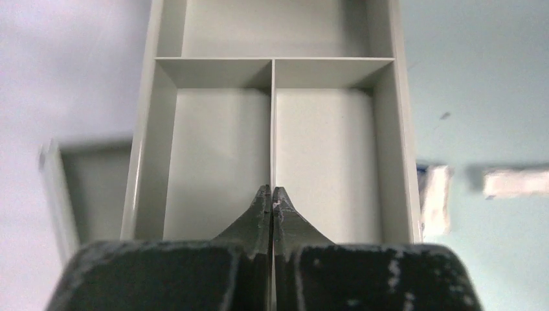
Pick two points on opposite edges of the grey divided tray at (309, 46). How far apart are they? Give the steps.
Actual size: about 14.2 cm
Edge pixels: (137, 121), (410, 121)
Size in the image = 410 - 137 = 273 px
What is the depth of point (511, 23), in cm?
28.8
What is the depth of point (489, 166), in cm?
31.3
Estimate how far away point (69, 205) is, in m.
0.226
